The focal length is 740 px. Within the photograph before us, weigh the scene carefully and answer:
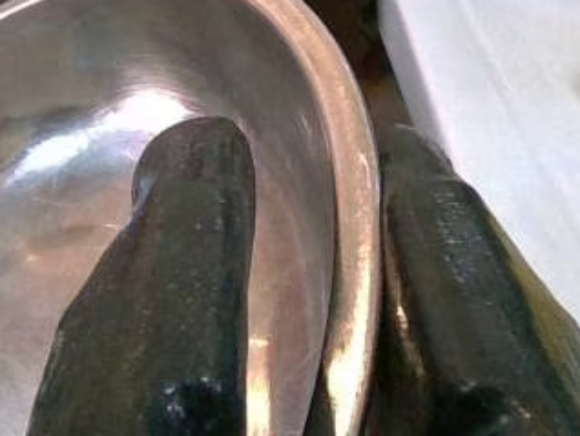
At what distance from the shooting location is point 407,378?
0.07m

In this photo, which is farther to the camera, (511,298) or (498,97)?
(498,97)

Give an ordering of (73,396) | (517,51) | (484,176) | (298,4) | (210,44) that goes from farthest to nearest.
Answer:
(517,51) > (484,176) > (210,44) > (298,4) > (73,396)

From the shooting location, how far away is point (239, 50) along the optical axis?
0.13 m

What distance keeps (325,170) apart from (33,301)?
0.10 meters

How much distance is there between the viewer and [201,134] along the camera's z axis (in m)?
0.09

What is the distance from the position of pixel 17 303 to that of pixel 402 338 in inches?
4.96

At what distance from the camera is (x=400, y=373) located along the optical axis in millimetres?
69

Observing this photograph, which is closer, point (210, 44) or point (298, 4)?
point (298, 4)

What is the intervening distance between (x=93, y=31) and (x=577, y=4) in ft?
0.97

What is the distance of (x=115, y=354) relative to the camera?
6.2cm

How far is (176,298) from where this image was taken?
0.07m

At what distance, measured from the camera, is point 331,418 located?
6.7 centimetres

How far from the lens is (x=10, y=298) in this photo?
0.563ft

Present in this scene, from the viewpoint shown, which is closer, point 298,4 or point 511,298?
point 511,298

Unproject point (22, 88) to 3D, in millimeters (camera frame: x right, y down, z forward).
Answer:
(-65, -31, 175)

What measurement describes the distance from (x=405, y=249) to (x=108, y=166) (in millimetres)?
115

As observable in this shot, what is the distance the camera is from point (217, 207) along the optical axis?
7.5 cm

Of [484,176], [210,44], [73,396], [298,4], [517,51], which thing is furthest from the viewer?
[517,51]

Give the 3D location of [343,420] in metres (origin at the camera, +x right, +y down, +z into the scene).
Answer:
(0.005, 0.017, 0.067)

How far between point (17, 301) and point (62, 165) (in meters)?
0.03

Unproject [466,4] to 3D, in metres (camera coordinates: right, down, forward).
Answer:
(0.092, -0.112, 0.386)
